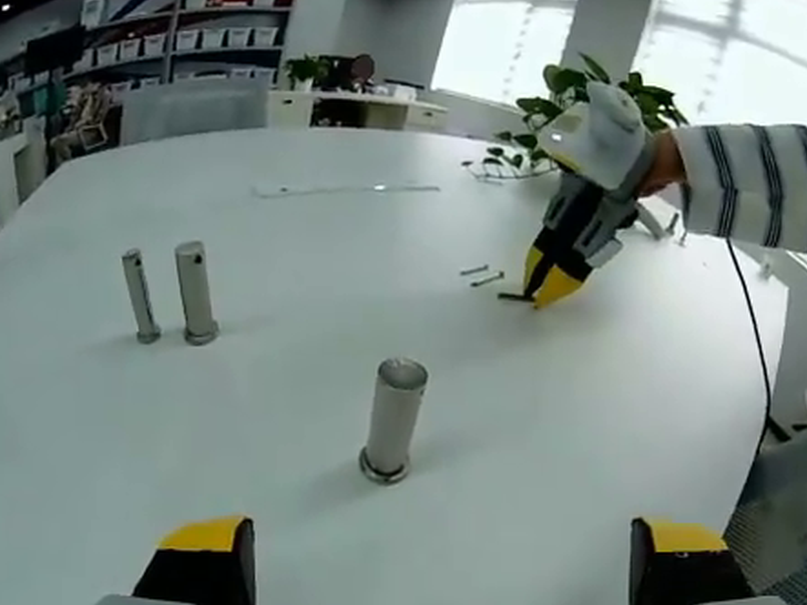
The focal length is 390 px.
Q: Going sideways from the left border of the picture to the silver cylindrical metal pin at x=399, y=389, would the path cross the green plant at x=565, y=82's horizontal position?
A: No.
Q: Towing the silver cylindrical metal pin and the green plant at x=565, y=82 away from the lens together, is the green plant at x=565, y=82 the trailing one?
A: No.
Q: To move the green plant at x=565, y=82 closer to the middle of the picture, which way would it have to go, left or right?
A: Left.
